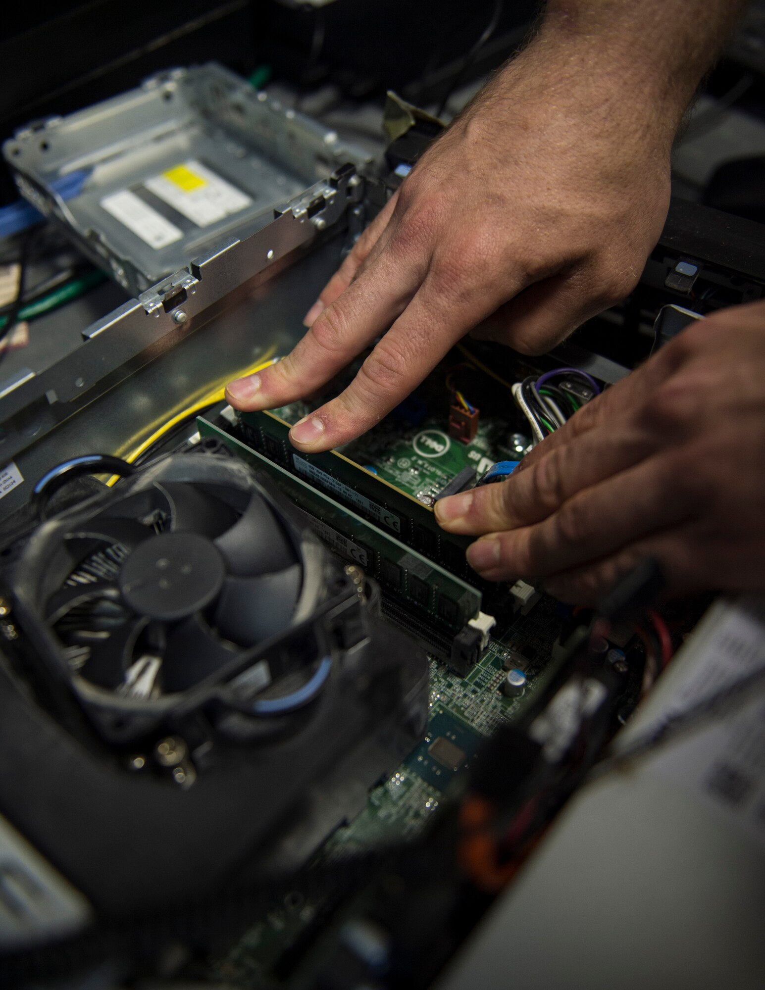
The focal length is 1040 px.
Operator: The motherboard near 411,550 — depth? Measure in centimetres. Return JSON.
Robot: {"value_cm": 33.0}
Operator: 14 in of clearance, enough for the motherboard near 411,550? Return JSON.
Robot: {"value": true}
